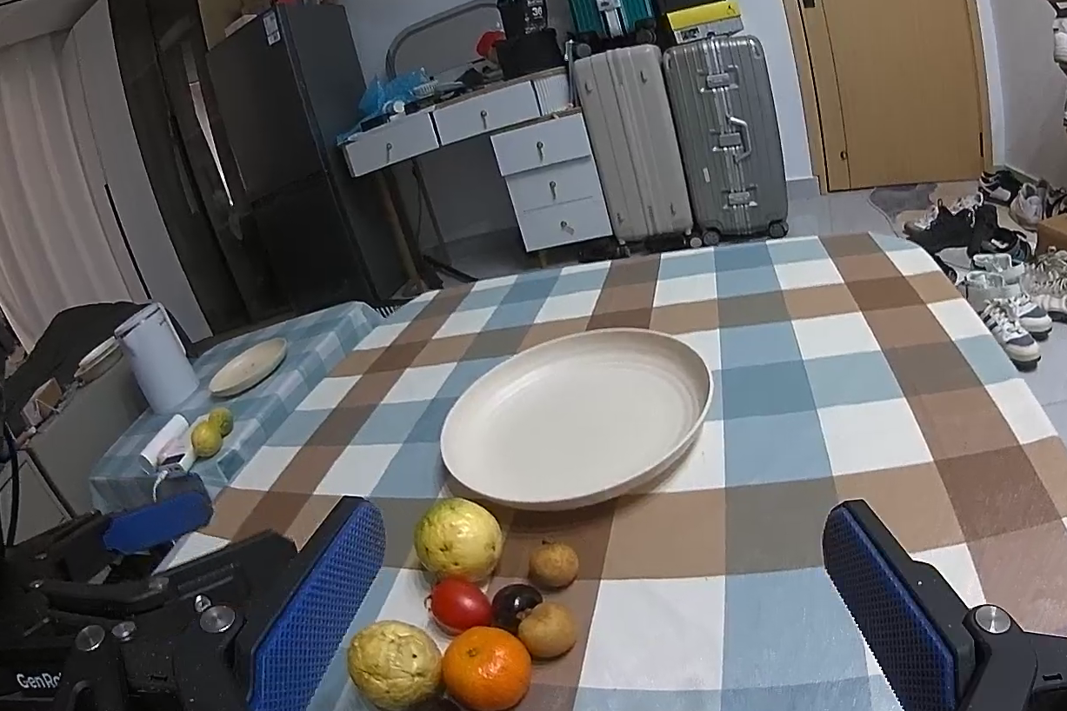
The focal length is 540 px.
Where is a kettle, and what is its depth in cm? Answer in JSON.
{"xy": [146, 335], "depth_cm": 84.3}
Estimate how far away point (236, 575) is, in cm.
11.9
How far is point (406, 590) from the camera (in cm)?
28.6
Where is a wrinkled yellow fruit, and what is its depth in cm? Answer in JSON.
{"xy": [393, 661], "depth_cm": 19.7}
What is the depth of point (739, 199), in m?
1.758
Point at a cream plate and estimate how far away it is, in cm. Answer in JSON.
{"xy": [576, 421], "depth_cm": 39.4}
